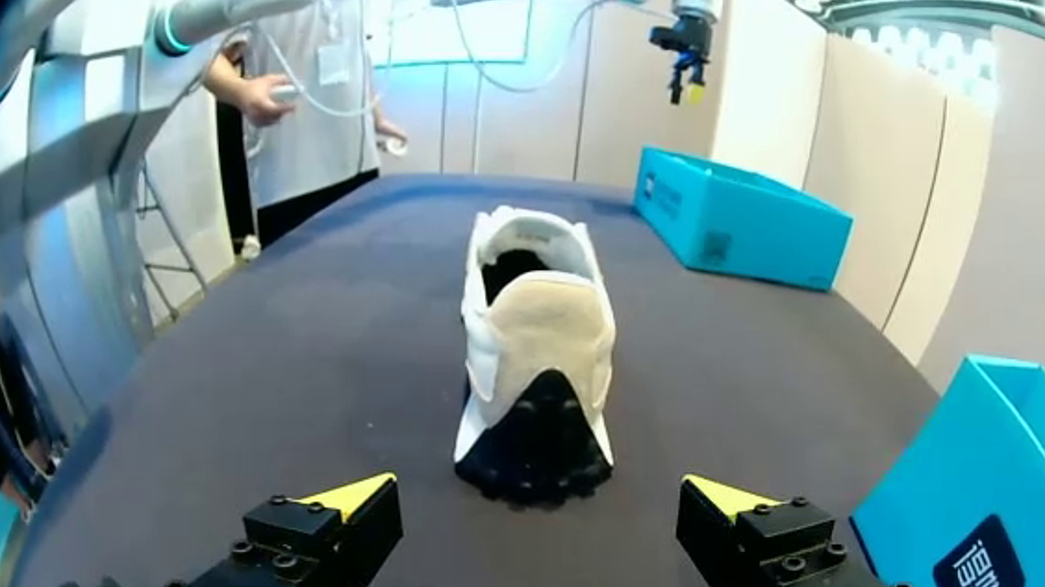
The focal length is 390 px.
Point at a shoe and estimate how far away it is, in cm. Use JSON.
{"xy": [534, 439], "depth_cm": 18.0}
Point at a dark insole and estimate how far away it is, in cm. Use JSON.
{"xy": [512, 263], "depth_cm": 24.9}
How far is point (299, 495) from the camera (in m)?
0.18
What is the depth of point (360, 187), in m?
0.83
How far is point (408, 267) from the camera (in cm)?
45.0
